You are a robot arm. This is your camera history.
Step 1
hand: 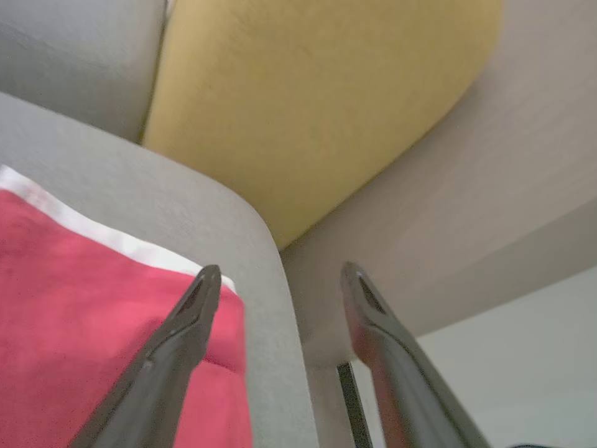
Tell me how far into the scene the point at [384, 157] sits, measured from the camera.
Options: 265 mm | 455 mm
455 mm
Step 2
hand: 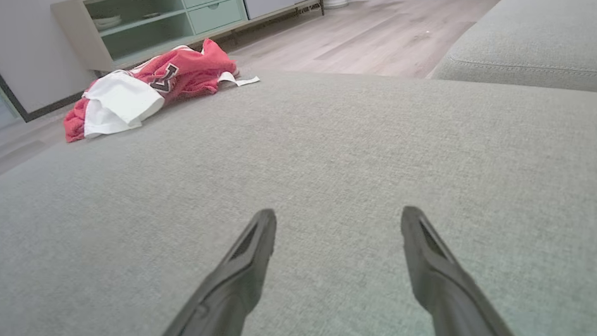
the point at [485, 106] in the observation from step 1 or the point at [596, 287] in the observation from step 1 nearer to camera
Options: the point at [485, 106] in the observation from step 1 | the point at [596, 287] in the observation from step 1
the point at [485, 106] in the observation from step 1
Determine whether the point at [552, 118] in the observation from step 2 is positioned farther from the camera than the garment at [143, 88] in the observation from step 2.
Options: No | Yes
No
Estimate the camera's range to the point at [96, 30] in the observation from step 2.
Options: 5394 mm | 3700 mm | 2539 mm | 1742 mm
1742 mm
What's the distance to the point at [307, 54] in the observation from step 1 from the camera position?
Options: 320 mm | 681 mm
320 mm
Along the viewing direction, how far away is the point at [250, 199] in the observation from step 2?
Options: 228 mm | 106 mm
228 mm
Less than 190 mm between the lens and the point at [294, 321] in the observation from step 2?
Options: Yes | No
Yes
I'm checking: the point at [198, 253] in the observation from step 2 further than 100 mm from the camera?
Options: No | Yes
Yes
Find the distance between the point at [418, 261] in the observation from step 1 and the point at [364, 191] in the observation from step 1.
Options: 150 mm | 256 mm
150 mm
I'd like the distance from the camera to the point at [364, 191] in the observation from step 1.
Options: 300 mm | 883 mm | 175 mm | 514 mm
514 mm
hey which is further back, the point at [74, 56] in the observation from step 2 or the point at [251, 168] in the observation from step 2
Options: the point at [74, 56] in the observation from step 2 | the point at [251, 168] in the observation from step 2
the point at [74, 56] in the observation from step 2
